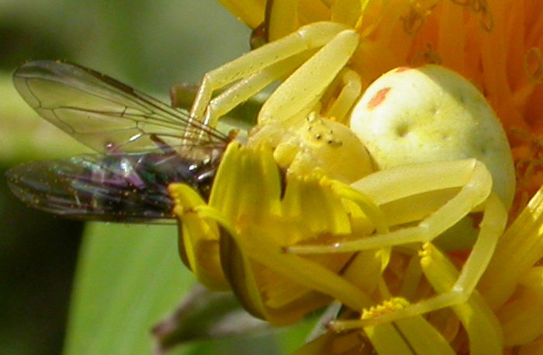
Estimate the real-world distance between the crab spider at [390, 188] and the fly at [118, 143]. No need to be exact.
1 centimetre
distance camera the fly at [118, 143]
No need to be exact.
8 centimetres
